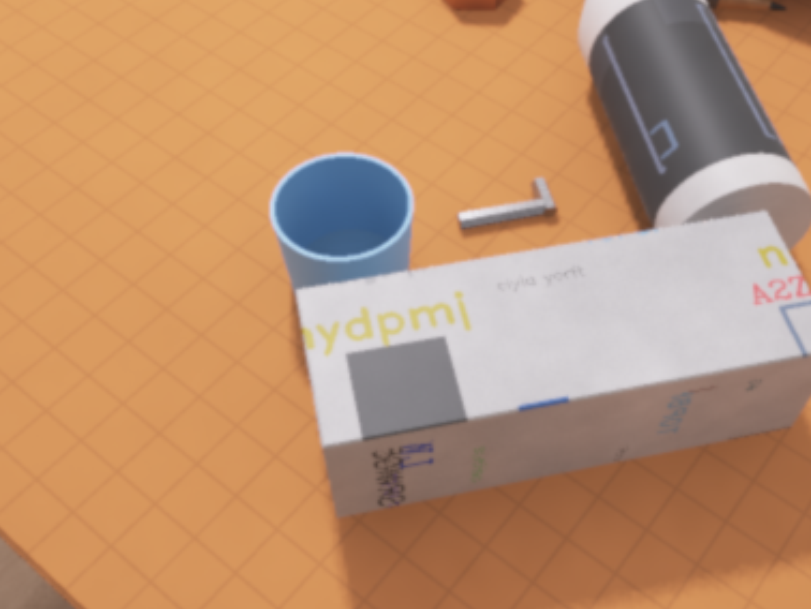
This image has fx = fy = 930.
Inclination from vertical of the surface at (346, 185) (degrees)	4 degrees
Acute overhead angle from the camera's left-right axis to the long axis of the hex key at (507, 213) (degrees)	12 degrees
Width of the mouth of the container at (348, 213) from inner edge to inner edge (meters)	0.05 m
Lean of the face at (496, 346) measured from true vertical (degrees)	90 degrees
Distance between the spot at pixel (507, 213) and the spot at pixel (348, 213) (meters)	0.07 m
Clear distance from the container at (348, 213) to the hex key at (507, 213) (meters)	0.03 m
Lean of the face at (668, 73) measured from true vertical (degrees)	63 degrees
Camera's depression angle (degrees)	54 degrees
